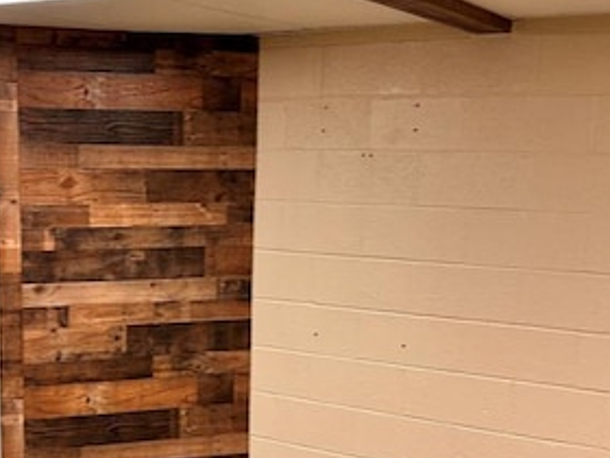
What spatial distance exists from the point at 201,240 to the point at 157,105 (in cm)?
66

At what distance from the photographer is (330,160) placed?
168 inches

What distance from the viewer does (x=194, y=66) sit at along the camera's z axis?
4248 mm

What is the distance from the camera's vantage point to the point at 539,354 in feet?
12.9

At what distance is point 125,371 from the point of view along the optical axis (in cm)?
421

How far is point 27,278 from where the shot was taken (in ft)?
13.1

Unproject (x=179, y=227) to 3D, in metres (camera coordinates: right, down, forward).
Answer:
(-0.59, -0.01, 4.27)

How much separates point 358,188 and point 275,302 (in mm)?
678

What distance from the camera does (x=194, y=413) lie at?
4.38m

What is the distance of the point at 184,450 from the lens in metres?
4.37

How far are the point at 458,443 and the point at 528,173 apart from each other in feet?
3.92

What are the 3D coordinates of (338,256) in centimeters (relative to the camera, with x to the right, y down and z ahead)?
(15, 13, 427)

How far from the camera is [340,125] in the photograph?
167 inches

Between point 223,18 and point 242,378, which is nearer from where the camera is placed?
point 223,18

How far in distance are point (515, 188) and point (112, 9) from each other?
178 centimetres

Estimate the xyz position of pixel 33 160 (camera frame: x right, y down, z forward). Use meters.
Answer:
(-1.20, -0.31, 3.95)

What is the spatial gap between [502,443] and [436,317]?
60cm

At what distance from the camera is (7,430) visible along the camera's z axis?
3981mm

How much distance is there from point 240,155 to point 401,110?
2.57 feet
